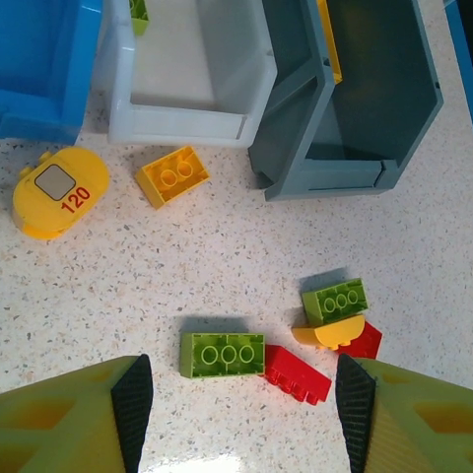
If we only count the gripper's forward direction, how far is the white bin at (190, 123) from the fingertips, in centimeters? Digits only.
22.7
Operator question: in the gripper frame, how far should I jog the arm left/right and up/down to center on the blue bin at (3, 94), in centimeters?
left by 13.4; up by 4.7
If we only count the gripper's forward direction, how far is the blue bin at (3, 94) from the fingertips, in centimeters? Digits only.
15.2
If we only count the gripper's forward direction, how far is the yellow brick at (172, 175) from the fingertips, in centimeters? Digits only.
21.4
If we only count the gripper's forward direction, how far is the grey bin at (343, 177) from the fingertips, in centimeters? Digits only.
26.6
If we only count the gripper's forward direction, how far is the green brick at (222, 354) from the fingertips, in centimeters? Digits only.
14.6
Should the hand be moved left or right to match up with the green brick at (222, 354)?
left
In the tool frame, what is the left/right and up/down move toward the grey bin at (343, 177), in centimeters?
right by 8.8; down by 3.8
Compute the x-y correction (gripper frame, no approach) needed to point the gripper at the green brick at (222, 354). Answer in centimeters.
left by 1.7; down by 13.5
